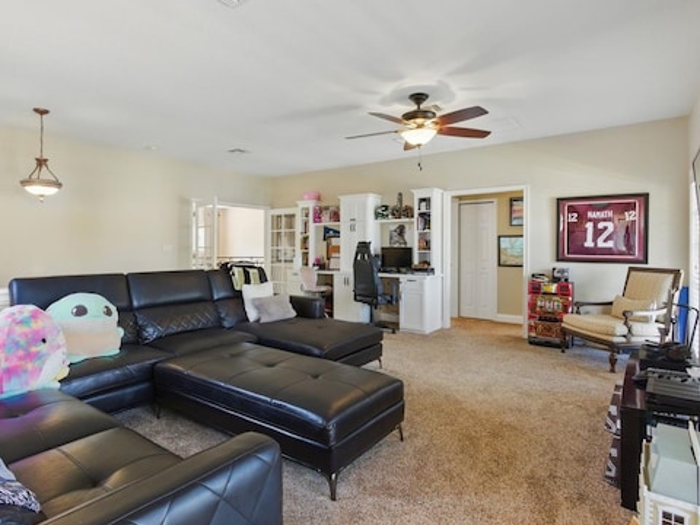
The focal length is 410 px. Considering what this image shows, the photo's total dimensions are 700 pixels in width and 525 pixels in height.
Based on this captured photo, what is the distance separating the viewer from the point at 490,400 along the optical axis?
334 centimetres

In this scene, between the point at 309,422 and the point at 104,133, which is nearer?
the point at 309,422

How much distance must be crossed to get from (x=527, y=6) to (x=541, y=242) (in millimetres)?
3514

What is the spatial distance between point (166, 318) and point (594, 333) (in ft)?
13.6

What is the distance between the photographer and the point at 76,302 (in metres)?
2.77

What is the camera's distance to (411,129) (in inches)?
139

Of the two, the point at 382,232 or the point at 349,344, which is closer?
the point at 349,344

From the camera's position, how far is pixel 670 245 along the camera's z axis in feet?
15.5

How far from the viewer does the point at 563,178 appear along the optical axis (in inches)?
205

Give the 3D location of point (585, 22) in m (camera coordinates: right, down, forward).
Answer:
(1.42, -1.47, 2.60)

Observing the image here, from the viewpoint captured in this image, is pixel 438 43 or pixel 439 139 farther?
pixel 439 139

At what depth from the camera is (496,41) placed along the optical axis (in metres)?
2.78

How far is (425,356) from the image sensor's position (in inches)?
181

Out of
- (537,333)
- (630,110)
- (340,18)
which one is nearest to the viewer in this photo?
(340,18)

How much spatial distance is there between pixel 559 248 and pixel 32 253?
631 centimetres

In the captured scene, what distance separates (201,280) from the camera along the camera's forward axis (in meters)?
3.94

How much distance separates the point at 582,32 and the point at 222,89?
8.80 ft

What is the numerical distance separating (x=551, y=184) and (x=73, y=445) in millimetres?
5416

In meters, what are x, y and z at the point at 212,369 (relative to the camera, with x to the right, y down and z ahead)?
(-0.86, 0.66, 2.50)

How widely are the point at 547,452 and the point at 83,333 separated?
10.0 ft

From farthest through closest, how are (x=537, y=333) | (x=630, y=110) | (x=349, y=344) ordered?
(x=537, y=333) > (x=630, y=110) > (x=349, y=344)

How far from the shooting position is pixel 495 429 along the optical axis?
282cm

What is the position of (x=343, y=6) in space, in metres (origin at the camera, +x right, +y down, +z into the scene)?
(-0.04, -1.46, 2.31)
